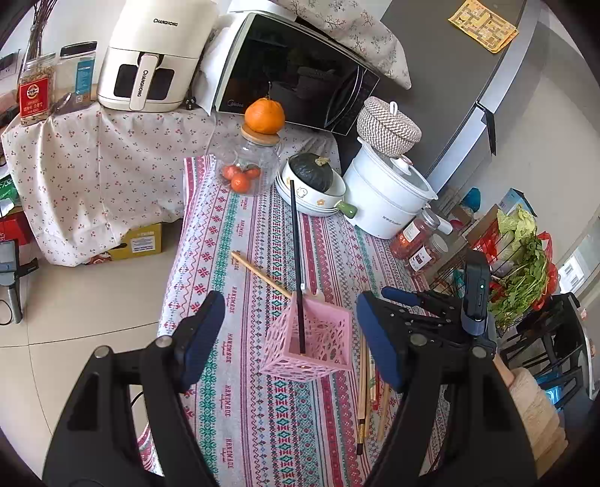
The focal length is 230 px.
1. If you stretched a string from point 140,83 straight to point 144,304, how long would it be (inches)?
20.8 inches
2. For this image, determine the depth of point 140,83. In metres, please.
0.288 metres
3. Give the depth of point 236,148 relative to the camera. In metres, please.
0.418 metres
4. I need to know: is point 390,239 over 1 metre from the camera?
No
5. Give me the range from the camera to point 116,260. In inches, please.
21.2 inches
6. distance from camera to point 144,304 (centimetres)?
51.4 centimetres
